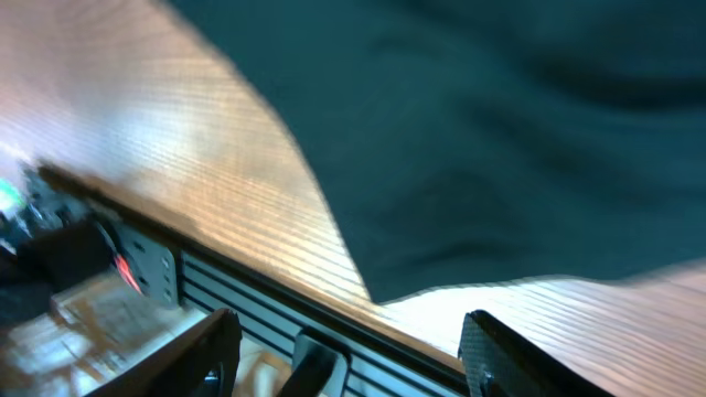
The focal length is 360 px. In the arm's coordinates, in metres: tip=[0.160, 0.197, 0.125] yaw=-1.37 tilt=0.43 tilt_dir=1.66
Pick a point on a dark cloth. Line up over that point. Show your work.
Dark cloth: at (493, 119)
Where the gripper would land: (447, 179)
Offset right in the picture ≈ 0.021 m
Offset up in the picture ≈ 0.036 m
Picture right, in the arm's axes = (cos(yaw), sin(yaw)) = (cos(-1.37), sin(-1.37)) = (0.199, -0.980)
Picture up, in the arm's axes = (-sin(yaw), cos(yaw)) = (0.980, 0.199)
Move = offset right × picture right + offset up × picture up = 0.021 × (0.199, -0.980) + 0.036 × (0.980, 0.199) = (0.039, -0.013) m
Goal = tip + move = (0.160, 0.197) + (0.039, -0.013) = (0.199, 0.184) m
Length of the move = √(0.039² + (-0.013)²) = 0.041 m
Lined up before the move (within 0.02 m)? 0.041 ≥ 0.02, so no
